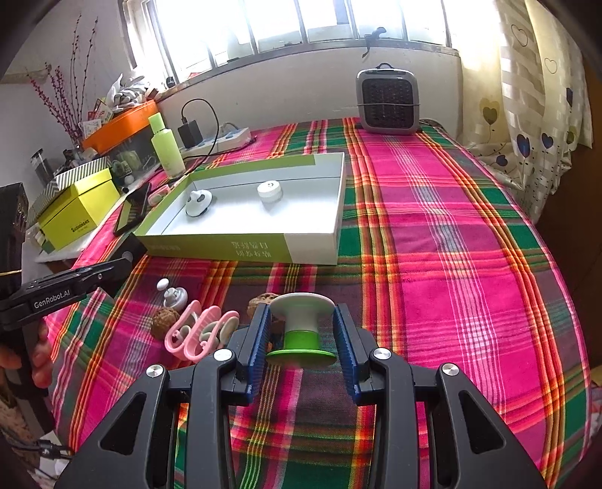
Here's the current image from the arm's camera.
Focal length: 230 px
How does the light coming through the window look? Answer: The daylight at the window is very bright and looks washed out.
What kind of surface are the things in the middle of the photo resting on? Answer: A table with a colourful plaid cloth
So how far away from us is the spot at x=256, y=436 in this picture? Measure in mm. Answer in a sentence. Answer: The photo places the spot at x=256, y=436 at a depth of 106 millimeters.
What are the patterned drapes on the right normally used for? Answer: They are curtains, normally used to cover a window and block light or give privacy.
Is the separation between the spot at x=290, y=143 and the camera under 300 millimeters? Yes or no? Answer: No.
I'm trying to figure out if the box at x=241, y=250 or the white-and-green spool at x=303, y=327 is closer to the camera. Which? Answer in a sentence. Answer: Of the two, the box at x=241, y=250 and the white-and-green spool at x=303, y=327, the one nearest the camera is the white-and-green spool.
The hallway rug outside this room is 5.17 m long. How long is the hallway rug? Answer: The hallway rug is 5.17 m long.
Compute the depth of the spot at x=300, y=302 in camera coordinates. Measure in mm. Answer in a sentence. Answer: Judging by eye, the spot at x=300, y=302 is 114 millimeters from the camera.
